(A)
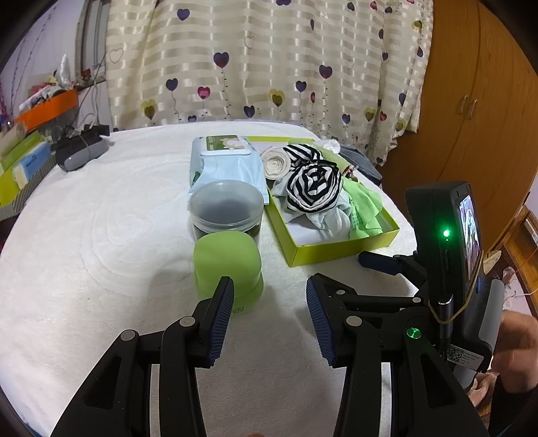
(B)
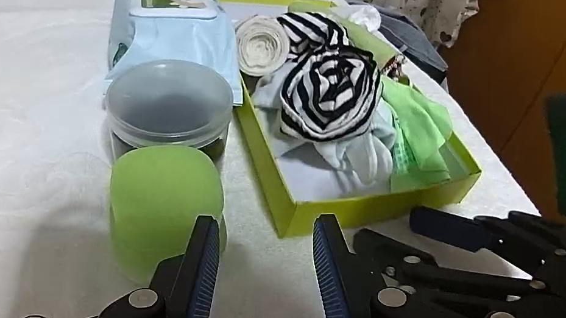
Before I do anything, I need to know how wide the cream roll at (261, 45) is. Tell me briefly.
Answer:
About 3.8cm, judging by the image.
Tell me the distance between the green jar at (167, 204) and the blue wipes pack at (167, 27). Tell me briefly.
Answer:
My estimate is 14.1cm.
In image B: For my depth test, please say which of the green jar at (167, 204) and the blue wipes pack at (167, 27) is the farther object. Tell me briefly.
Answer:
The blue wipes pack is more distant.
